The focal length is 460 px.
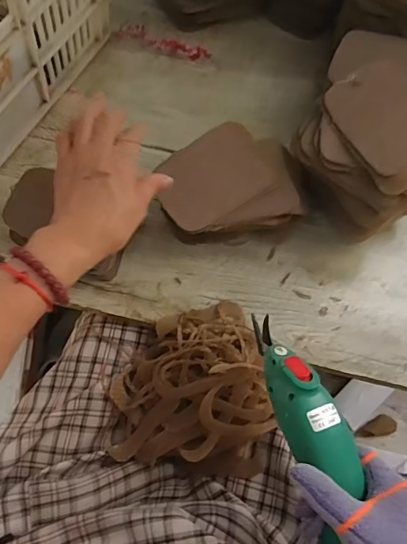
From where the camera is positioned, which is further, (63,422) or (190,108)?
(190,108)

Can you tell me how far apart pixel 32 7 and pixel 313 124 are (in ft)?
1.013

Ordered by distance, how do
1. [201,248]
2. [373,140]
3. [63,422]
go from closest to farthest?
[63,422] → [373,140] → [201,248]

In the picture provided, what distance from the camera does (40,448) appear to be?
42.6 cm

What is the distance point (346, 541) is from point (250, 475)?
162mm

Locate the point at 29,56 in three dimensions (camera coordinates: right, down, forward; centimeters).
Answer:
(-19.2, -23.0, 52.5)

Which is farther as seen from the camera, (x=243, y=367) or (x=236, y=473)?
(x=236, y=473)

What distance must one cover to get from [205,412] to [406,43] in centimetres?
46.4

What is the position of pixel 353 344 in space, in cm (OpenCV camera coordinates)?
(15.8, 8.0, 49.9)

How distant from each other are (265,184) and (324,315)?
0.152m

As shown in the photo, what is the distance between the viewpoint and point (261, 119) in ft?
2.025

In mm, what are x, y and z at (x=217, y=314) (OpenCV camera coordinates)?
(14, 48, 488)

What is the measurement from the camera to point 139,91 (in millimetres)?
620

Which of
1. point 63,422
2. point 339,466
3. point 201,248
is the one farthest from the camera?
point 201,248

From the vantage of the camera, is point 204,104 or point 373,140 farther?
point 204,104

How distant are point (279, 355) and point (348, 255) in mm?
222

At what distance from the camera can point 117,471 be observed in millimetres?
445

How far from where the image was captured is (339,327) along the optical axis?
50.4 cm

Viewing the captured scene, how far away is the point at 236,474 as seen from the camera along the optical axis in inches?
18.08

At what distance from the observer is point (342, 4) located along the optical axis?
62.5cm

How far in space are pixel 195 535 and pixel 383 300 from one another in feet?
1.065

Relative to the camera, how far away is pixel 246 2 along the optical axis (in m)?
0.670

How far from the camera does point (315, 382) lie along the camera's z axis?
0.349 metres
